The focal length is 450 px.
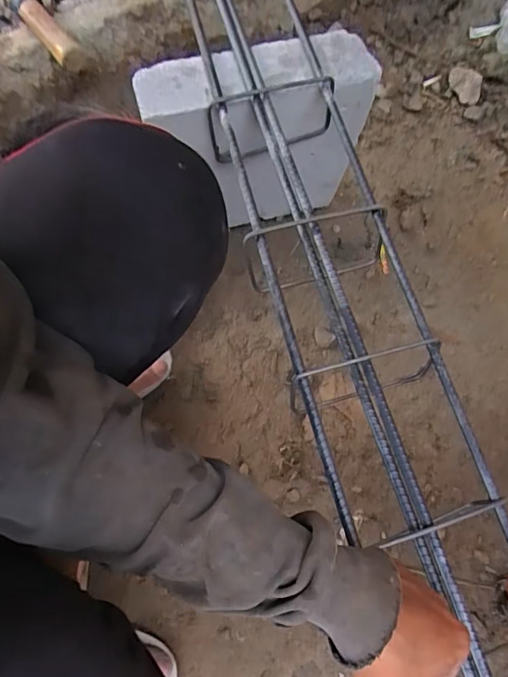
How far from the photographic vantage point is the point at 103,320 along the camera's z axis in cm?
26.8

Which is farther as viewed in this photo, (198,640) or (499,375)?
(499,375)

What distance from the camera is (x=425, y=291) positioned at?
0.663 meters

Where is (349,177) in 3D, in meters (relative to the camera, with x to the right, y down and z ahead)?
(0.153, -0.243, 0.735)

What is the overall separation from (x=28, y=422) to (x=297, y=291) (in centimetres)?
50.9

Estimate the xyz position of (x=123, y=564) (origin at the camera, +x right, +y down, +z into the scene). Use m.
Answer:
(-0.075, 0.132, 0.246)

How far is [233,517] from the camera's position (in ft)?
0.810

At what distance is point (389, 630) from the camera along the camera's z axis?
0.742ft

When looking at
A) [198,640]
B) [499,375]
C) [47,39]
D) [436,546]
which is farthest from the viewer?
[47,39]

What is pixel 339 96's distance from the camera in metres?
0.535

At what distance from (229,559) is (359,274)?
0.523 meters

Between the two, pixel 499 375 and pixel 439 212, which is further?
pixel 439 212

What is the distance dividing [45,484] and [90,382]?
0.059 meters

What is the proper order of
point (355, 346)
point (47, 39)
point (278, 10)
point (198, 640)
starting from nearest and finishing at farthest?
point (355, 346) → point (198, 640) → point (47, 39) → point (278, 10)

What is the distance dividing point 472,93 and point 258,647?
0.901m

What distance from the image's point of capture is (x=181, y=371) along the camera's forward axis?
2.085 feet

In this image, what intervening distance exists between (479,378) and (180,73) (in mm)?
523

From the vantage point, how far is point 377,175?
0.753 m

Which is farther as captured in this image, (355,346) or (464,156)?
(464,156)

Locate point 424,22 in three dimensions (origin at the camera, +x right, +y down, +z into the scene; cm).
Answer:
(30.9, -54.9, 86.5)

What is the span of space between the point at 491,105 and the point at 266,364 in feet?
1.946

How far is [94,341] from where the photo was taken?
280 mm

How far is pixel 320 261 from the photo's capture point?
43.4 centimetres
